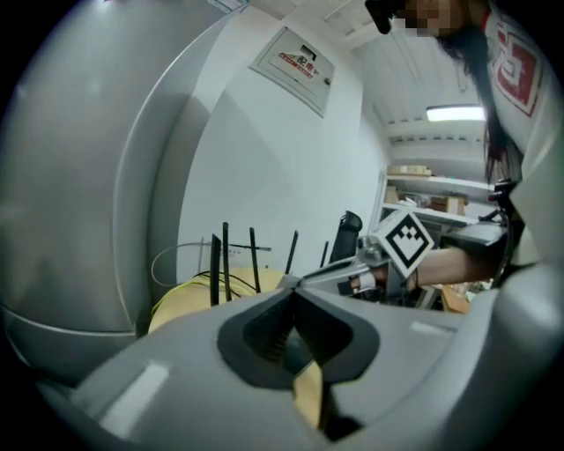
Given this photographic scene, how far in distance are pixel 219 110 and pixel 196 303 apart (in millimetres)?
626

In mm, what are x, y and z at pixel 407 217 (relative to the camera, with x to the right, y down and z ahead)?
(156, -9, 134)

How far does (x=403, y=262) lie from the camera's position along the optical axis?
0.124m

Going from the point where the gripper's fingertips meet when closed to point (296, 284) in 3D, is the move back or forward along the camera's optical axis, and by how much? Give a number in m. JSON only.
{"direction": "forward", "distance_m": 0.075}

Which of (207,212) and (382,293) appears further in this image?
(207,212)

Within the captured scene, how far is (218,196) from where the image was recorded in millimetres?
456

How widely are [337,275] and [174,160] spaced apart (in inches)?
28.72

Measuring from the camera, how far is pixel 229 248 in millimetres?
510

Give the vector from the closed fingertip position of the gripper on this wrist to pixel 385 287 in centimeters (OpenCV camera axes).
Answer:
(12.1, 2.9, 2.8)

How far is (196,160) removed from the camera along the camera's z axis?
0.386m

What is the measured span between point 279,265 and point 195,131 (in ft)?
2.547

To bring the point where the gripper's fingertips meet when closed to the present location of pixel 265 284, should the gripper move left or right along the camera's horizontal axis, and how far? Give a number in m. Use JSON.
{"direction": "left", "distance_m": 0.078}

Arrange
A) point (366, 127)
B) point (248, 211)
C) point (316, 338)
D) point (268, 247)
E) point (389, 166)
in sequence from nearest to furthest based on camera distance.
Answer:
point (316, 338) < point (248, 211) < point (268, 247) < point (366, 127) < point (389, 166)

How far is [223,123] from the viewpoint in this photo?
39.5cm

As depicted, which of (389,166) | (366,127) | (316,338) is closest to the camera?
(316,338)

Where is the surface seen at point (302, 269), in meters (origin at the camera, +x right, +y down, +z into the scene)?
(0.103, 0.271, 0.769)

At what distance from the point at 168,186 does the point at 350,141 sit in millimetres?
1083

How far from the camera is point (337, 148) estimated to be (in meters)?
0.711

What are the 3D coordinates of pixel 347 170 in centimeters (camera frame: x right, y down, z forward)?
(41.2, -35.7, 80.1)

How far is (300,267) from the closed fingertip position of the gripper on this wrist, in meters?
0.679

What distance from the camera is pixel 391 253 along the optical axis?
0.425 feet

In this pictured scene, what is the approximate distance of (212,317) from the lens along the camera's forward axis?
60 millimetres

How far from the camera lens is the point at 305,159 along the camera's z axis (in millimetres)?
614

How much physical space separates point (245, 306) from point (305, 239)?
666 mm

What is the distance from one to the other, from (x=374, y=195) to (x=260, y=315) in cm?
200.8

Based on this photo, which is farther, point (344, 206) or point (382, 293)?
point (344, 206)

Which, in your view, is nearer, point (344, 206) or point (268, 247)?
point (268, 247)
